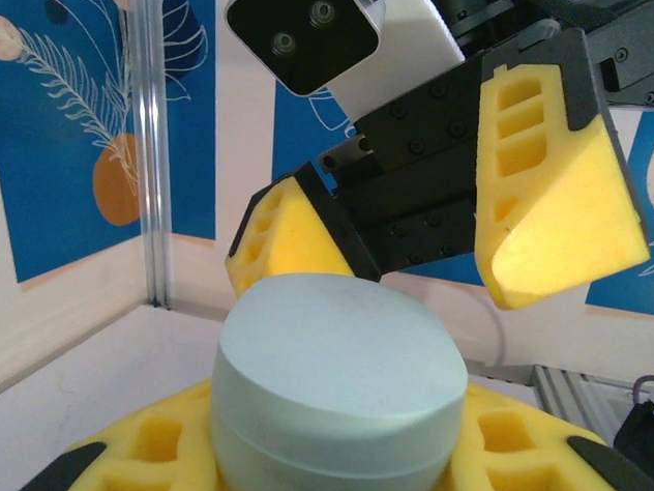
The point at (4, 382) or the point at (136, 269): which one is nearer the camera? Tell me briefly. The point at (4, 382), I think.
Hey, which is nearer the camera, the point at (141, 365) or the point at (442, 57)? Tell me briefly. The point at (442, 57).
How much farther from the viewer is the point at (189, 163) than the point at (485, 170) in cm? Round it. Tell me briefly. Roughly 66 cm.
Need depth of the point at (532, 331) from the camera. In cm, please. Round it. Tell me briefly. About 68 cm.
